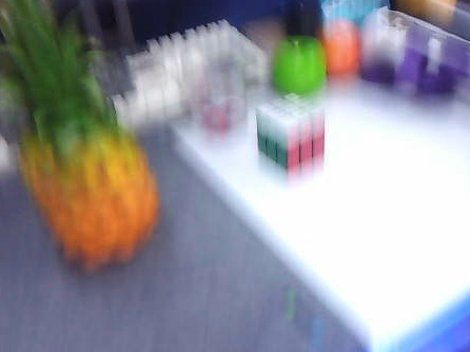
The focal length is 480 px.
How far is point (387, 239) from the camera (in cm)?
45.4
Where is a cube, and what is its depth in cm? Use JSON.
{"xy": [290, 124], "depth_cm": 51.4}
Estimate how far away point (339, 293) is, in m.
0.41
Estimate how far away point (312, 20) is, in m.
0.73
